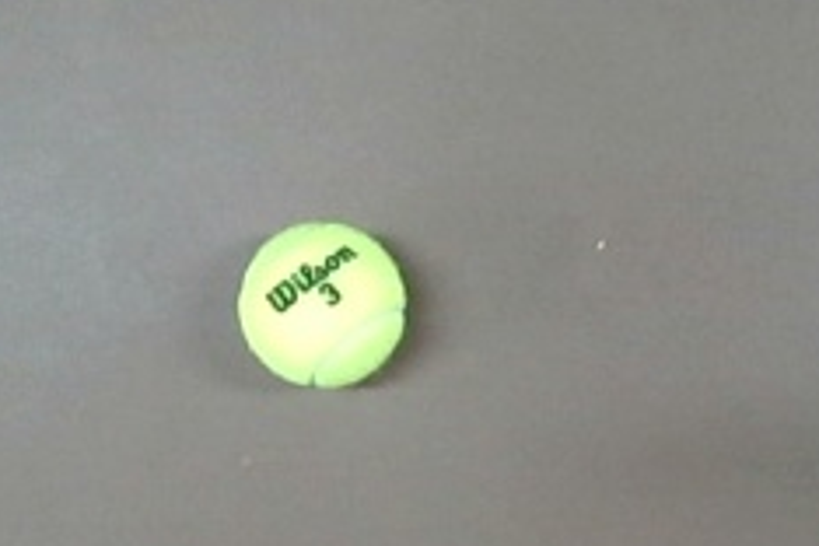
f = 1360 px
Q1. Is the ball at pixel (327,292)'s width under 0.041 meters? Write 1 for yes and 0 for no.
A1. 0

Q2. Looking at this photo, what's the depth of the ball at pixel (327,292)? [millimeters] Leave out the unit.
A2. 536

